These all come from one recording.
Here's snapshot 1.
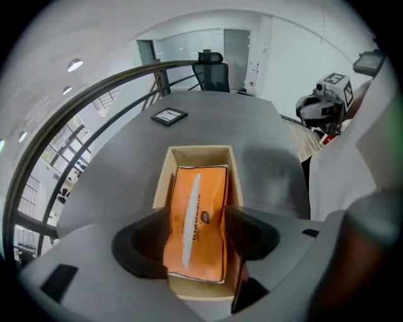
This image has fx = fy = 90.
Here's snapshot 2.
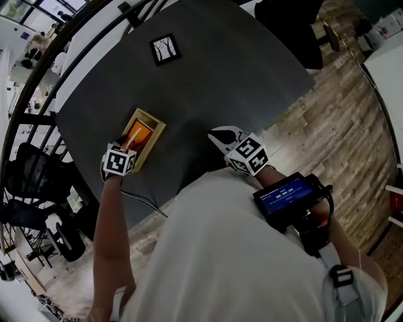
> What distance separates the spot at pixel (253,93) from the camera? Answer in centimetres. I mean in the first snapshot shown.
205.0 cm
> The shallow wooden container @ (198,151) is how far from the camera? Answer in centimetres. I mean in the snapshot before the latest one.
17.1 cm
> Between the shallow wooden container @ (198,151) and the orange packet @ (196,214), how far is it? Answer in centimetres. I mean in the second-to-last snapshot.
10.5 cm
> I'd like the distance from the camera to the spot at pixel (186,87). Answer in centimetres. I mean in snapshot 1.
325.8 cm
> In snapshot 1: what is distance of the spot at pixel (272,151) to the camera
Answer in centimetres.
25.4 cm
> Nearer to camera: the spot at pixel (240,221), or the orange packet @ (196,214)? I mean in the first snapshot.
the spot at pixel (240,221)
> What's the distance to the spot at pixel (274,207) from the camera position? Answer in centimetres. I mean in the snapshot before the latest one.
16.0 cm
